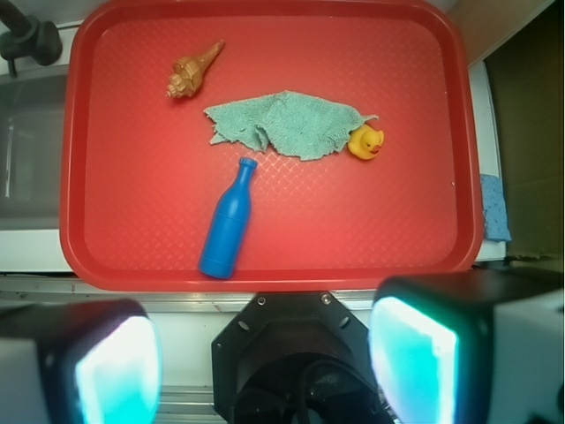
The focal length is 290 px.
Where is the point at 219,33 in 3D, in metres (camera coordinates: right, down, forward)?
(-0.051, -0.191, 0.295)

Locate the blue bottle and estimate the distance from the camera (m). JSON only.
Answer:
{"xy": [229, 223], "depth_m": 0.254}

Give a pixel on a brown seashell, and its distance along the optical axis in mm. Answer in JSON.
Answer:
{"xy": [194, 71], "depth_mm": 267}

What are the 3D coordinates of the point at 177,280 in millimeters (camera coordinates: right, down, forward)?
(-83, 58, 262)

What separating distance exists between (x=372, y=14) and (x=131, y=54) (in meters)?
0.258

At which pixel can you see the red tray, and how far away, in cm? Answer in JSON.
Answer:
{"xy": [264, 276], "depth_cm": 26.8}

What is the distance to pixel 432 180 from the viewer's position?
0.291m

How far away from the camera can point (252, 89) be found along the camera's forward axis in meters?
0.290

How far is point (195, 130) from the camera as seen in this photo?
11.25 inches

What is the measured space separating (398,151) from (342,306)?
16.3 centimetres

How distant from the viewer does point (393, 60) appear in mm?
297

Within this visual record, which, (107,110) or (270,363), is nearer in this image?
(270,363)

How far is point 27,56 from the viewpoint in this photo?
287mm

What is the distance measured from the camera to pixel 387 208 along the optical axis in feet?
0.942

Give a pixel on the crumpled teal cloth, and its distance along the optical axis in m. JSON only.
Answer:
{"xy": [288, 124], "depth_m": 0.280}

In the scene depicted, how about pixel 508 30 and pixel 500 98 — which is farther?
pixel 500 98

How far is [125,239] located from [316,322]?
194 mm

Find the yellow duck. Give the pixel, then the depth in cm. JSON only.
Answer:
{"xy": [366, 140], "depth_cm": 26.4}

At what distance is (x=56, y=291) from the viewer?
0.913 ft

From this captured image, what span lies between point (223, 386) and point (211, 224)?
144 mm

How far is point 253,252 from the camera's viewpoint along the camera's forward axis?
0.280 meters
